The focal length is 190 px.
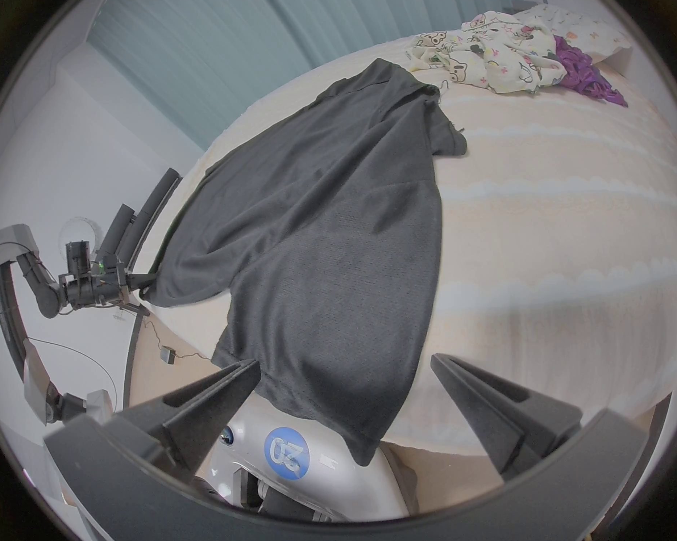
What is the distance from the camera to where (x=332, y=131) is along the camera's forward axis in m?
0.213

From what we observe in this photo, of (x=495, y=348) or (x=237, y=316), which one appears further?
(x=237, y=316)

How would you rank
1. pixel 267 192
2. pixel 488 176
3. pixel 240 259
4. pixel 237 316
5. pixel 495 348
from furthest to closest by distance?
pixel 267 192, pixel 240 259, pixel 237 316, pixel 488 176, pixel 495 348

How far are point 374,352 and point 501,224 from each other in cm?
10.9

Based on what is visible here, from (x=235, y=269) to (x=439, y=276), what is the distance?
0.171 metres

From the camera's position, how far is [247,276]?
14.8cm

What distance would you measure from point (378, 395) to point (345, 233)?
0.102 m

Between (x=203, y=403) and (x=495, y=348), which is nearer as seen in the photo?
(x=203, y=403)

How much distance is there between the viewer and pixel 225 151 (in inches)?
20.36

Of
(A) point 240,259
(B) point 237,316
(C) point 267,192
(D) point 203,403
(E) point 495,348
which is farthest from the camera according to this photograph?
(C) point 267,192

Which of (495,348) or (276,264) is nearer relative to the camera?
(495,348)

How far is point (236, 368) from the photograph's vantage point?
77mm

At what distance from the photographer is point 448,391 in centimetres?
6.8

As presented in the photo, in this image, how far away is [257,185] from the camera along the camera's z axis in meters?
0.229

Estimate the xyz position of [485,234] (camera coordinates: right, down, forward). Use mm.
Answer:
(88, -21, 93)

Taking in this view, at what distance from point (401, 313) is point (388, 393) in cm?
4.5

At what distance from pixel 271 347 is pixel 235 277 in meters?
0.076

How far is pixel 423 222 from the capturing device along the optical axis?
0.109 m

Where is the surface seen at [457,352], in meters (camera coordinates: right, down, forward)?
(0.060, 0.041, 0.081)

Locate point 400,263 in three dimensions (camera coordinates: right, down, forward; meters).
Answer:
(0.037, -0.004, 0.109)

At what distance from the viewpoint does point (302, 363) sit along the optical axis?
112mm

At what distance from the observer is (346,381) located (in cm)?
9.6

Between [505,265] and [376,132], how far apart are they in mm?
156
